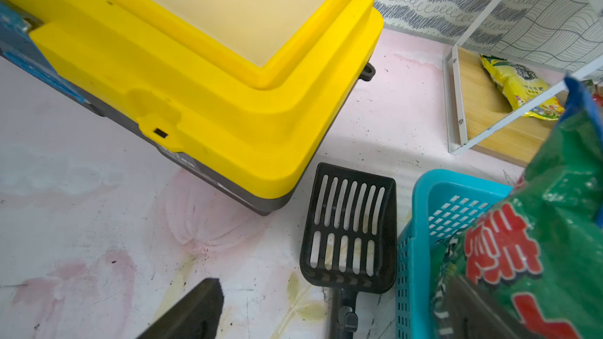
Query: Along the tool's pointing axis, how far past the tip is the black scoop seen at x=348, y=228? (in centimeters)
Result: The black scoop seen at x=348, y=228 is 14.4 cm ahead.
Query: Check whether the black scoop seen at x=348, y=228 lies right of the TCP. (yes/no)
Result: yes
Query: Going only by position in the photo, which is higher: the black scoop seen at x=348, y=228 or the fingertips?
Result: The black scoop seen at x=348, y=228 is higher in the photo.
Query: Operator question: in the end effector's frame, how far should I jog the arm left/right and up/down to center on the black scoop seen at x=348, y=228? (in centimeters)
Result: The gripper should go 1.5 cm to the right and 10.3 cm down.
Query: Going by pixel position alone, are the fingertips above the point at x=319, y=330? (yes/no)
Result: Yes.
